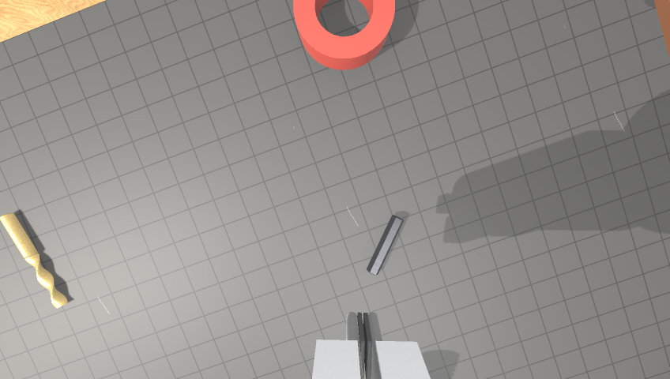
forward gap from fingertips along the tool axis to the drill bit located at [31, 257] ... 62 millimeters.
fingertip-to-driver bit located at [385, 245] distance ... 66 millimeters.
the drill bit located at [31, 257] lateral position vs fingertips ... Left 206 millimeters.
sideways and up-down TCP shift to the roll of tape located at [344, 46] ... Left 8 millimeters and up 128 millimeters.
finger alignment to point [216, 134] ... Left 87 millimeters and up 80 millimeters.
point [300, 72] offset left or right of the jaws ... Left 34 millimeters.
